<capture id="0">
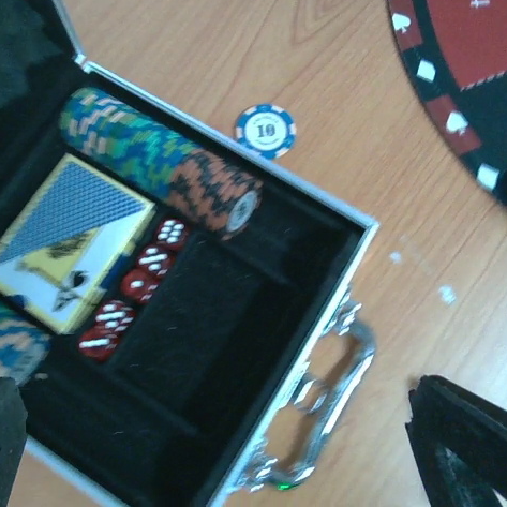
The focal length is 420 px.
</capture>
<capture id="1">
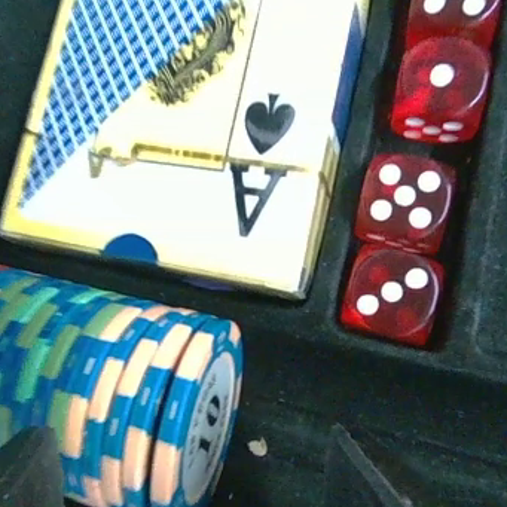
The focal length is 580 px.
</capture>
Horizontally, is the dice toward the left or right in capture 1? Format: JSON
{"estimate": "right"}
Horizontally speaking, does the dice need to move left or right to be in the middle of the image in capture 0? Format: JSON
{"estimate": "right"}
